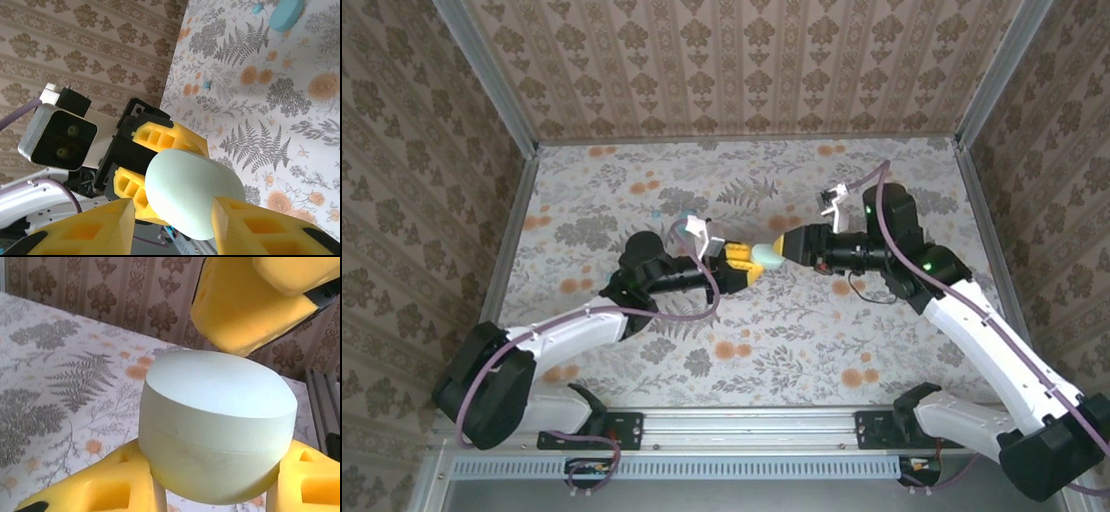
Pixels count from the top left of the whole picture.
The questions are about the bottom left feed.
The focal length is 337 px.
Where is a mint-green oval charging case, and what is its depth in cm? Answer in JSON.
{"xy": [219, 423], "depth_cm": 6.7}
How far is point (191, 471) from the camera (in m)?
0.069
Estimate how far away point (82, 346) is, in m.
0.589
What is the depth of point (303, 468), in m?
0.073
